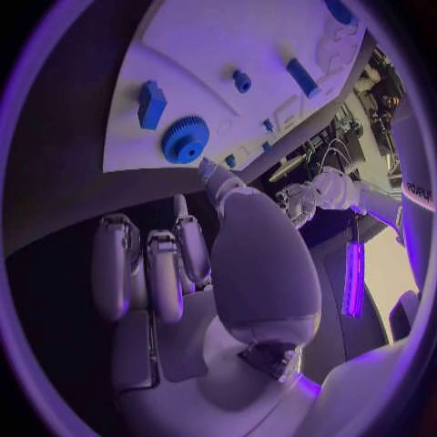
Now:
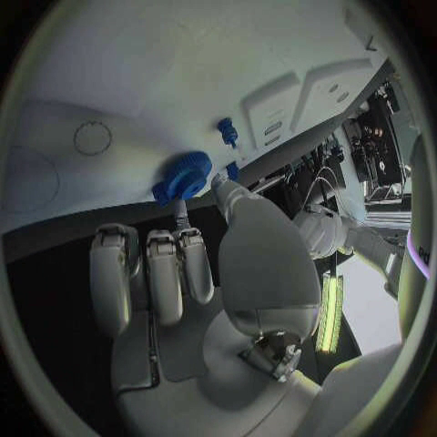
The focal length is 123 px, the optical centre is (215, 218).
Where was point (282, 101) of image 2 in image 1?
[292, 107]
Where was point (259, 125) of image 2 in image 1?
[282, 120]
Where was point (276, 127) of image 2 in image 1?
[290, 118]
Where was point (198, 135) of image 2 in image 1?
[255, 128]
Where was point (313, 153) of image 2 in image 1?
[328, 129]
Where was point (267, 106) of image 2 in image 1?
[285, 111]
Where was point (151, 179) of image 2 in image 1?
[229, 151]
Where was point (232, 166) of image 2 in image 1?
[267, 144]
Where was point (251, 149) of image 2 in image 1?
[277, 133]
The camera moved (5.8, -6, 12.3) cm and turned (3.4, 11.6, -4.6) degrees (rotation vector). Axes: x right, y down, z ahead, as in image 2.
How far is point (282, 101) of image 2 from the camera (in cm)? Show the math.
Same point in image 1: (292, 107)
Lens distortion: too large to triangulate
Depth by eye ≈ 8.4 cm
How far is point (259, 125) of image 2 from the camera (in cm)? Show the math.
Same point in image 1: (282, 120)
Lens distortion: too large to triangulate
Depth by eye ≈ 11.1 cm
